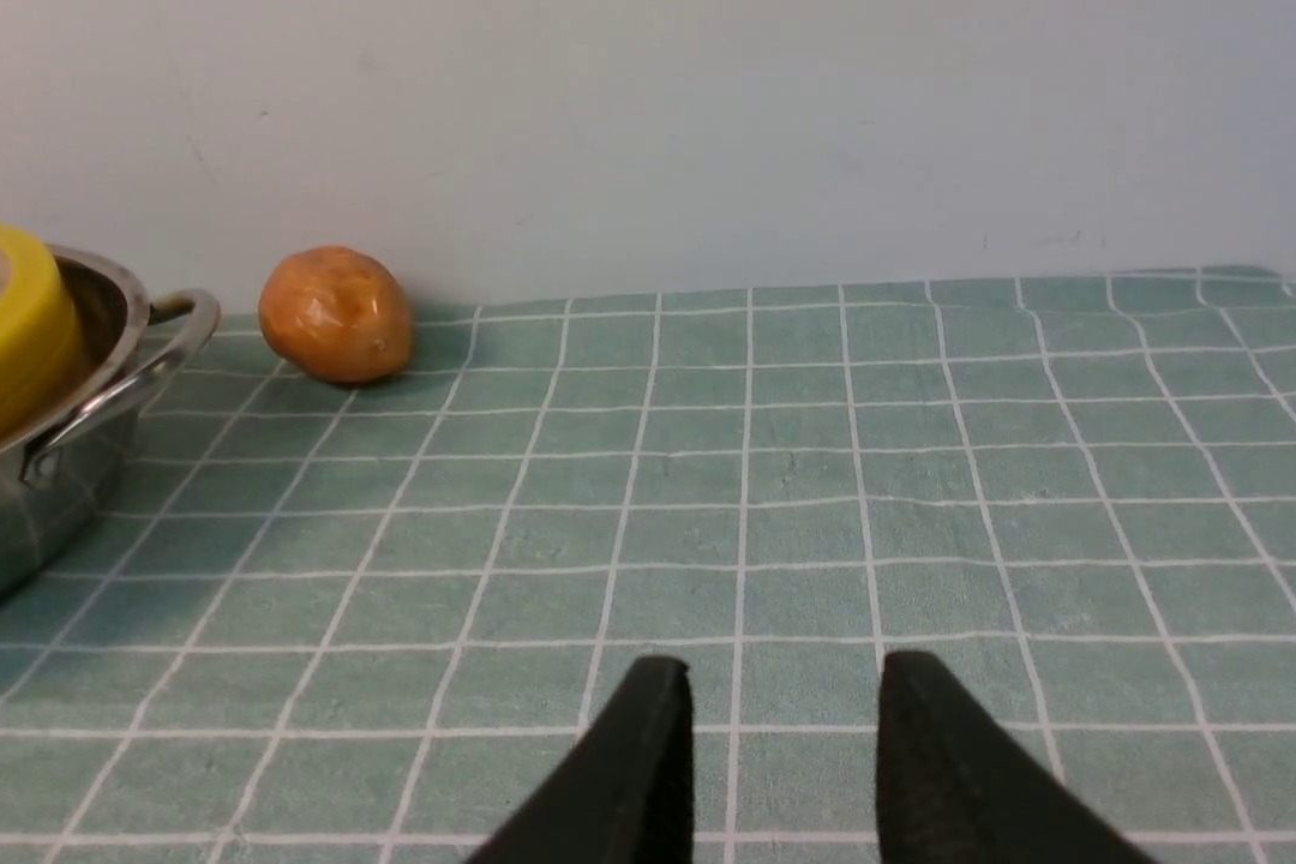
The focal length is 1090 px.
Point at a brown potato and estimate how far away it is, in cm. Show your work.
Pixel: (336, 315)
Edge pixels: (311, 374), (369, 257)
Apparent size = sqrt((369 - 311)**2 + (374 - 257)**2) = 131 px
True size ~ 6.2 cm
Distance from the camera = focal length * true size / apparent size = 1090 * 6.2 / 131 = 51.6 cm
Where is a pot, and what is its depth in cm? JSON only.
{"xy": [28, 505], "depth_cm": 37.6}
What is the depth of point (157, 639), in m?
0.381
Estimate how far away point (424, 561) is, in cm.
41.1
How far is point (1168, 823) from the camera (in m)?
0.288
